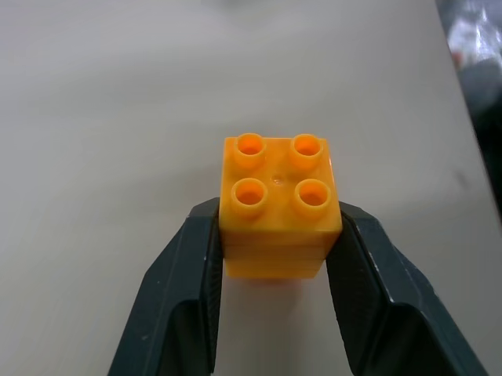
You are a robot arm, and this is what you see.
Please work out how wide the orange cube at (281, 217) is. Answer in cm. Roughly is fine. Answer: Around 3 cm, I'd say.
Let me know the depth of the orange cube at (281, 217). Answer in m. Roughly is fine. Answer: It's about 0.08 m away.
